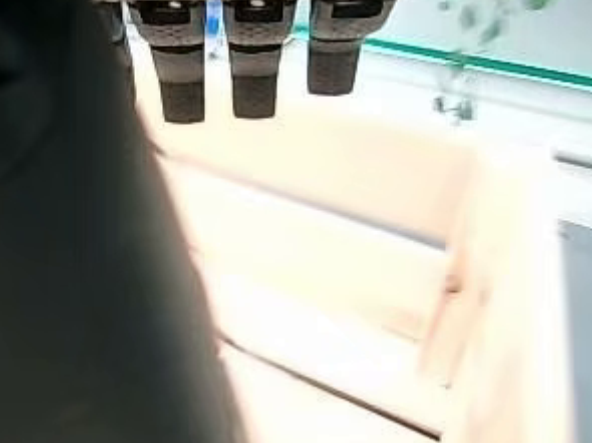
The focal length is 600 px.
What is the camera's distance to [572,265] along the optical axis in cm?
43.6

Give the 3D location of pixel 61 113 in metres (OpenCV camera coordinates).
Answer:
(-0.023, -0.011, 0.055)

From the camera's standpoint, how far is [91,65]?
0.06m

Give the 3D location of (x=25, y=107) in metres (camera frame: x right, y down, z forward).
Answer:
(-0.025, -0.011, 0.052)

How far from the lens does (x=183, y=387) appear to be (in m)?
0.08

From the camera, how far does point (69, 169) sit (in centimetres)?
5.7

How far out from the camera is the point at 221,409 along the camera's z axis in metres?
0.09

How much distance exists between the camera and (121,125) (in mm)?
63

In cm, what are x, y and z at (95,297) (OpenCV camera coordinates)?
(-2.2, 0.8, 6.5)

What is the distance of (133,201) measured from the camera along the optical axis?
66 millimetres

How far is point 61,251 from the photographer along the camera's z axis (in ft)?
0.20

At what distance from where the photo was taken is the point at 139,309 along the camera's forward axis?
0.229 ft
